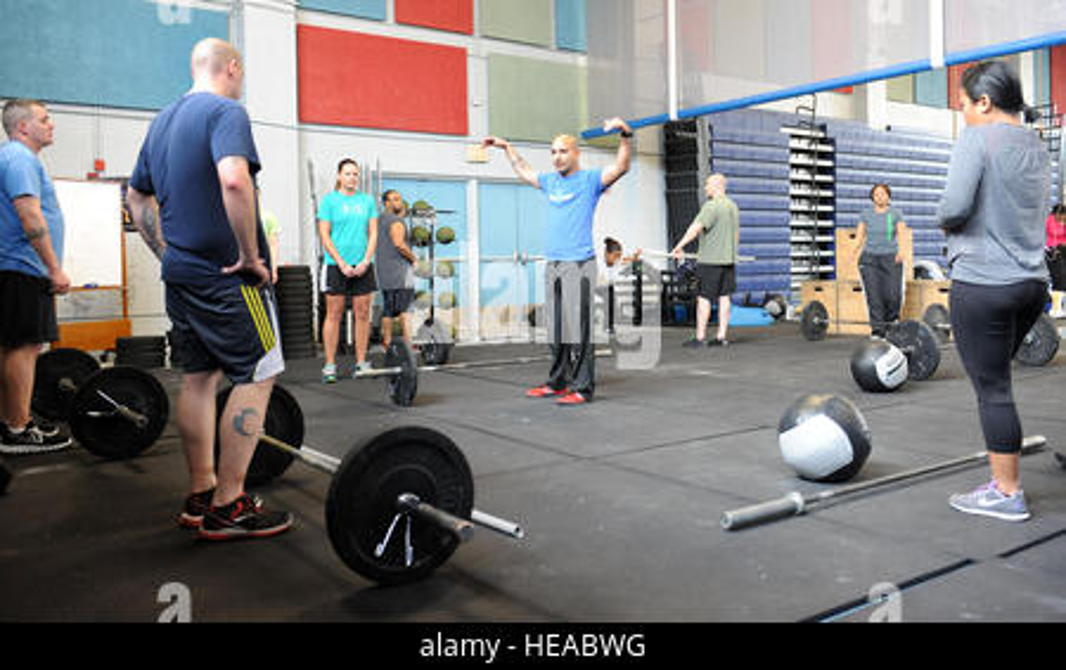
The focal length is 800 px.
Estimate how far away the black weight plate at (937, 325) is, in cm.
625.8
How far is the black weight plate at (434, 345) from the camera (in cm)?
564.5
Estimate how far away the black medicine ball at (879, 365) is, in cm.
407.8
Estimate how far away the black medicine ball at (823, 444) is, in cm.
240.2
